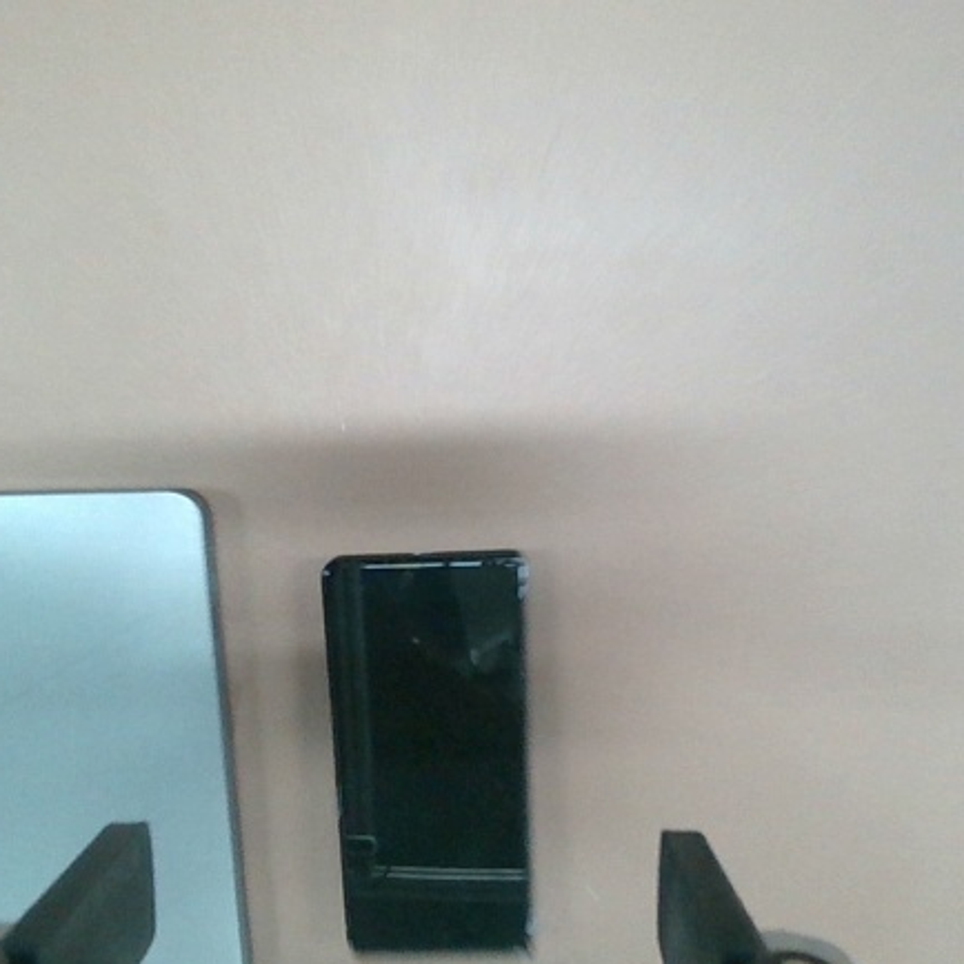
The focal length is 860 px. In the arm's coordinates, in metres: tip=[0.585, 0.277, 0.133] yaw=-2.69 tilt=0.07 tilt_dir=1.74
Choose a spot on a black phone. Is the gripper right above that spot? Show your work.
Black phone: at (425, 631)
Where the gripper would land: (443, 640)
Offset right in the picture ≈ -0.006 m
Offset up in the picture ≈ 0.003 m
Picture right, in the arm's axes = (cos(yaw), sin(yaw)) = (cos(-2.69), sin(-2.69)) = (-0.900, -0.436)
Picture up, in the arm's axes = (-sin(yaw), cos(yaw)) = (0.436, -0.900)
Move = offset right * picture right + offset up * picture up = -0.006 * (-0.900, -0.436) + 0.003 * (0.436, -0.900) = (0.007, 0.000) m
New position = tip + move = (0.585, 0.277) + (0.007, 0.000) = (0.592, 0.277) m
Distance to move = sqrt(0.007^2 + 0.000^2) = 0.007 m
Lined up (within 0.02 m)? 0.007 < 0.02, so yes
